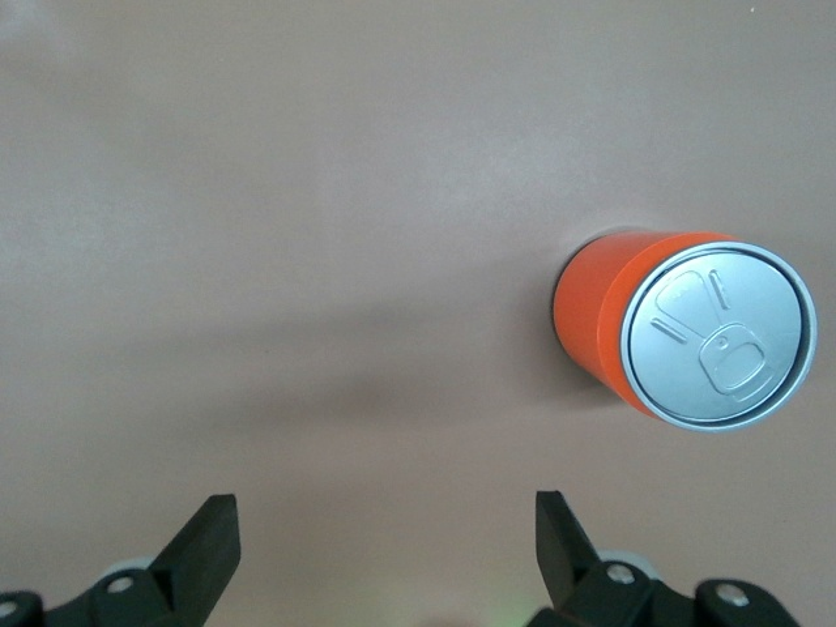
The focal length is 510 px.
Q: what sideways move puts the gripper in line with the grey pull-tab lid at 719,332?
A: right by 0.265 m
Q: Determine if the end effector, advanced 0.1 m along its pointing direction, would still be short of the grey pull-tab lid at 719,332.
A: yes
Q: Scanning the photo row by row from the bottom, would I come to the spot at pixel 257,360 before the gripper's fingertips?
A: no
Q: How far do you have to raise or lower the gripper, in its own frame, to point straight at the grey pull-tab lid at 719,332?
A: up by 0.015 m
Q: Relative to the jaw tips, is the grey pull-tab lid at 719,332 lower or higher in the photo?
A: higher
